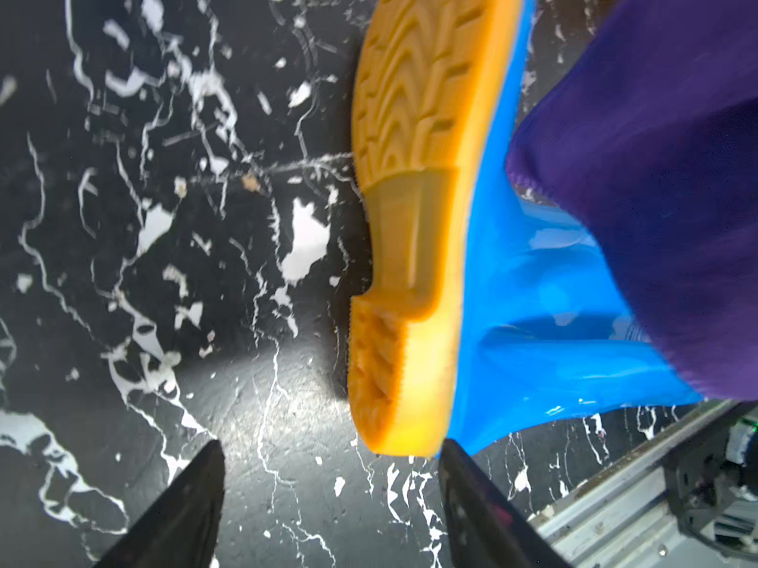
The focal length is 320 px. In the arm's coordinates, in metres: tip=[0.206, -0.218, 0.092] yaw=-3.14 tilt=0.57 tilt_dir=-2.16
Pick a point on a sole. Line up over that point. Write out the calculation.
Sole: at (439, 46)
Spot straight below the gripper: (282, 377)
Offset right in the picture ~ 0.046 m
Offset up in the picture ~ 0.133 m
Picture right, in the arm's axes = (cos(yaw), sin(yaw)) = (cos(-3.14), sin(-3.14)) = (-1.000, -0.002)
Picture up, in the arm's axes = (-sin(yaw), cos(yaw)) = (0.002, -1.000)
Move = offset right * picture right + offset up * picture up = 0.046 * (-1.000, -0.002) + 0.133 * (0.002, -1.000) = (-0.046, -0.133) m
Target = tip + move = (0.206, -0.218) + (-0.046, -0.133) = (0.160, -0.351) m
Length of the move = sqrt((-0.046)**2 + (-0.133)**2) = 0.141 m
Lined up to begin with (within 0.02 m)? 0.141 >= 0.02, so no
